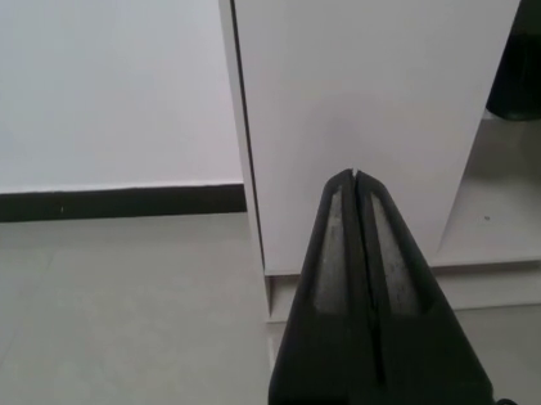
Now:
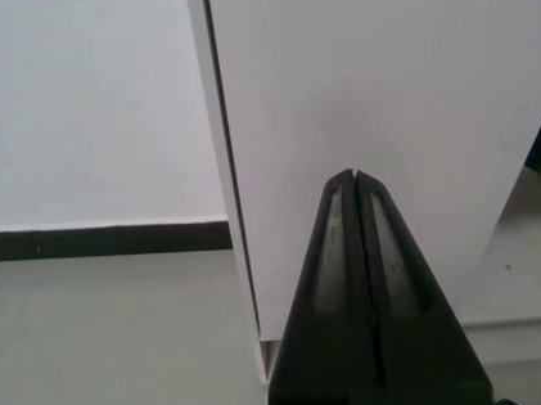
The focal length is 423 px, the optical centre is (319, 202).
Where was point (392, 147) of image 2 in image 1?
[378, 83]
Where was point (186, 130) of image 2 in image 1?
[200, 95]
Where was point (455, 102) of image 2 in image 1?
[427, 44]
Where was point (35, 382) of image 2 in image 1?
[64, 322]
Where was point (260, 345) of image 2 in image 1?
[264, 280]
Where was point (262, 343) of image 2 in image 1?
[266, 278]
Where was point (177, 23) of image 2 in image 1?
out of view
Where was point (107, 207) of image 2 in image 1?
[126, 169]
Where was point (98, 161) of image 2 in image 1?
[120, 124]
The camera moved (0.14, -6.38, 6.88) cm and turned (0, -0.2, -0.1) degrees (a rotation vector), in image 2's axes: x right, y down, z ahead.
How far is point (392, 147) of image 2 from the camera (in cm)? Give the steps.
Match in image 1: (378, 83)
Lens distortion: small
With the camera's turn undone = (378, 83) rotated by (0, 0.2, 0.1) degrees = (380, 83)
Shift in y = 83 - 147 = -64 px
Pixels from centre = 83 - 202 = -119 px
Depth = (focal length · move down - pixels from centre · move ahead) / shift = (423 · (-6.38) - (-119) · 6.88) / (-64) = (-2698.74 - (-818.72)) / (-64) = -1880.02 / (-64) = 29.4 cm
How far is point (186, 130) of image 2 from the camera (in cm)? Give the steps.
Match in image 1: (200, 95)
Lens distortion: small
With the camera's turn undone = (200, 95) rotated by (0, 0.2, 0.1) degrees = (202, 95)
Shift in y = 95 - 130 = -35 px
Pixels from centre = 95 - 202 = -107 px
Depth = (focal length · move down - pixels from centre · move ahead) / shift = (423 · (-6.38) - (-107) · 6.88) / (-35) = (-2698.74 - (-736.16)) / (-35) = -1962.58 / (-35) = 56.1 cm
